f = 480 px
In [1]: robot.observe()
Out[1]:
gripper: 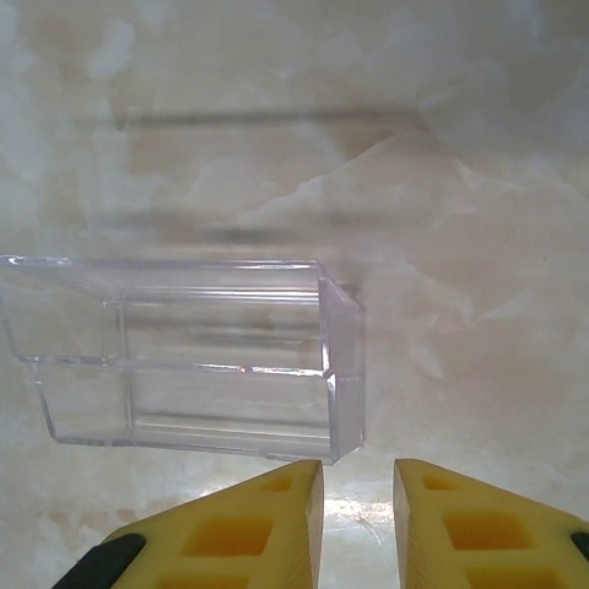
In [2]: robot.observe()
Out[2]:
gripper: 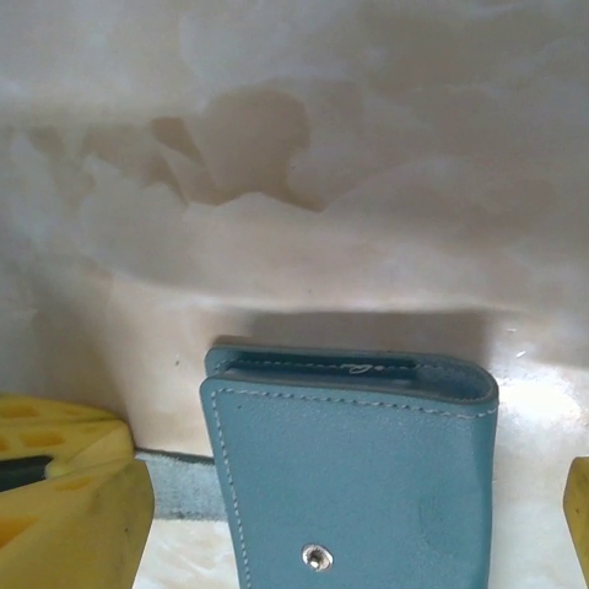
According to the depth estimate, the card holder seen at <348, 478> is 117mm from the camera.
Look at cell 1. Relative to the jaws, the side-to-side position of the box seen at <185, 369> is 73mm to the left.
